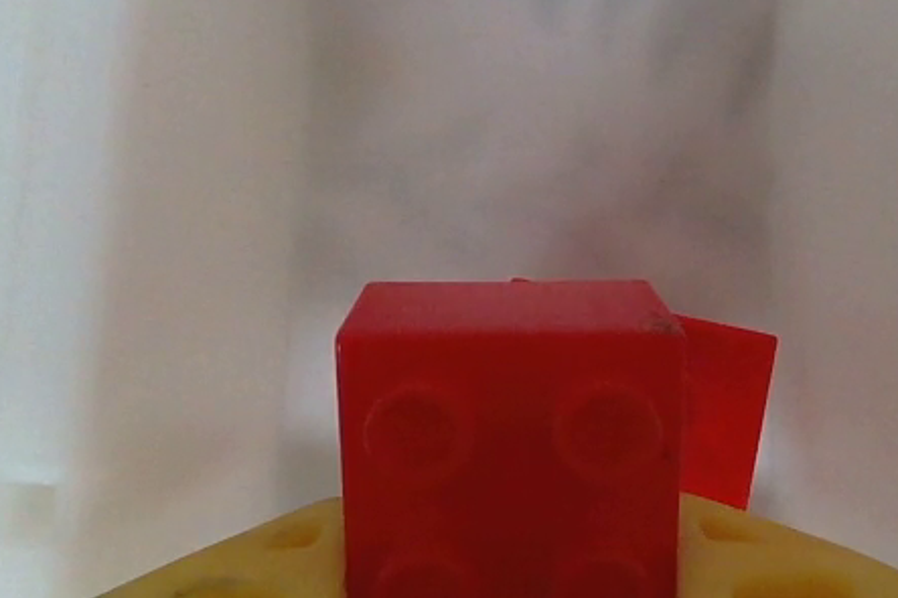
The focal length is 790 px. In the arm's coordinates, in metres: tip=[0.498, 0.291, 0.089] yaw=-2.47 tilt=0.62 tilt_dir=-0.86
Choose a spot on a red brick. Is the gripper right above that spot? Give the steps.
Red brick: pixel (511, 481)
Going straight down, the gripper lands at: (506, 538)
Gap right in the picture ≈ 0.001 m
Gap up in the picture ≈ 0.011 m
Picture right, in the arm's axes = (cos(yaw), sin(yaw)) = (cos(-2.47), sin(-2.47)) = (-0.783, -0.622)
Picture up, in the arm's axes = (-sin(yaw), cos(yaw)) = (0.622, -0.783)
Move = gap right × picture right + gap up × picture up = 0.001 × (-0.783, -0.622) + 0.011 × (0.622, -0.783) = (0.006, -0.009) m
Target = tip + move = (0.498, 0.291) + (0.006, -0.009) = (0.504, 0.282) m
Length of the move = √(0.006² + (-0.009)²) = 0.011 m
Lined up (within 0.02 m)? 0.011 < 0.02, so yes
